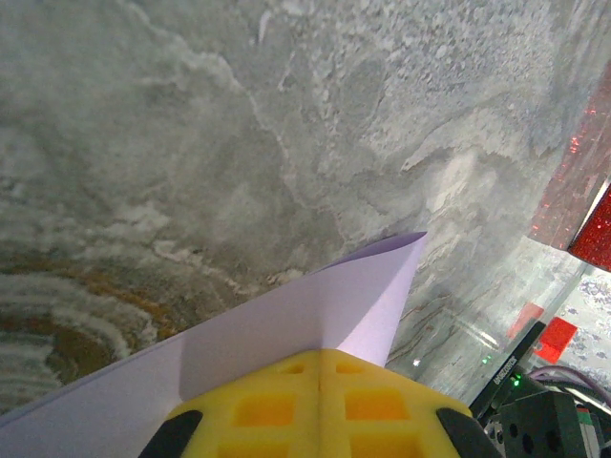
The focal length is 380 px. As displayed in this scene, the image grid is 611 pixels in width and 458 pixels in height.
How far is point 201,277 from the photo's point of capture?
5.7cm

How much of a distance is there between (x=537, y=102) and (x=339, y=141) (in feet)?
0.308

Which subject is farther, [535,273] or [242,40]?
[535,273]

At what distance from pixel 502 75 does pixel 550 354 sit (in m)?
0.508

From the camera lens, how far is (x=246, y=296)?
6.6 cm

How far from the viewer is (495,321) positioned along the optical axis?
24.4 cm

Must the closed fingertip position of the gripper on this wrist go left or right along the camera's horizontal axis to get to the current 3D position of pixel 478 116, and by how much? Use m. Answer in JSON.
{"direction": "right", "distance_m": 0.043}

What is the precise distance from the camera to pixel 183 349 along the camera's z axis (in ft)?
0.198

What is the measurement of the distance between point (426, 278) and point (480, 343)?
154mm

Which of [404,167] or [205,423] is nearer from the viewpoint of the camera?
[205,423]

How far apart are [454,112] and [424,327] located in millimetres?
88

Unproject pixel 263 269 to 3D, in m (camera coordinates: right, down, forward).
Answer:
(-0.008, 0.007, 0.066)

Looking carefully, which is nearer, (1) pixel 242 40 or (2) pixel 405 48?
(1) pixel 242 40

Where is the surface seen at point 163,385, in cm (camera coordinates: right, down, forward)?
(-2.4, 2.5, 6.0)

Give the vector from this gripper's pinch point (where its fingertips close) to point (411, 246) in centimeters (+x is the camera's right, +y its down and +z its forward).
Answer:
(2.6, -3.0, 0.7)

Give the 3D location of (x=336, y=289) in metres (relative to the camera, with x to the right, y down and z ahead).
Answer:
(0.006, 0.013, 0.083)

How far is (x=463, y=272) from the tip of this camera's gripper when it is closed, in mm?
83

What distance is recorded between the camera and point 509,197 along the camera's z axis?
0.478 ft

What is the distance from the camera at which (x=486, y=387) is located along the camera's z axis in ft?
1.215

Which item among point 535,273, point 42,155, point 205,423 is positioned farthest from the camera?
point 535,273

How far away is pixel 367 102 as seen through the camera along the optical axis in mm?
65

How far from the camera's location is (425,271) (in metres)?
0.119

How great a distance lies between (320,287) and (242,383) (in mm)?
24

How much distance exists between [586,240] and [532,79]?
0.274 meters

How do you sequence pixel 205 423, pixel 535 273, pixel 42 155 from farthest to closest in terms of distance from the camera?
pixel 535 273 > pixel 205 423 > pixel 42 155

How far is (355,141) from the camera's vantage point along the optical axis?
0.068 meters

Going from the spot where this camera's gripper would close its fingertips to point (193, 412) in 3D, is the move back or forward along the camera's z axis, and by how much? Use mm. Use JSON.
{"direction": "back", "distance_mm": 29}
